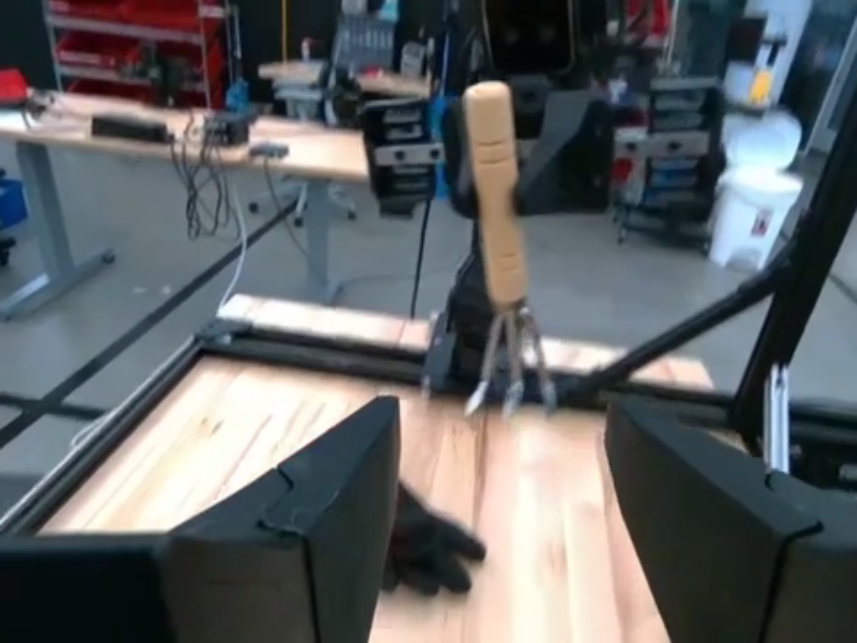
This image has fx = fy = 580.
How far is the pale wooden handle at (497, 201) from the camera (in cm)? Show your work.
Actual size ≈ 9.1 cm
Endpoints: (486, 82), (507, 306)
Size in pixels = √((507 - 486)² + (306 - 82)²) = 225 px
Depth = focal length · actual size / size in pixels = 580 · 9.1 / 225 = 23.5 cm
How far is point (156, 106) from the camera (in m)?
2.504
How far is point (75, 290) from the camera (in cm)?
267.3
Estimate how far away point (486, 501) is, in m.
0.607
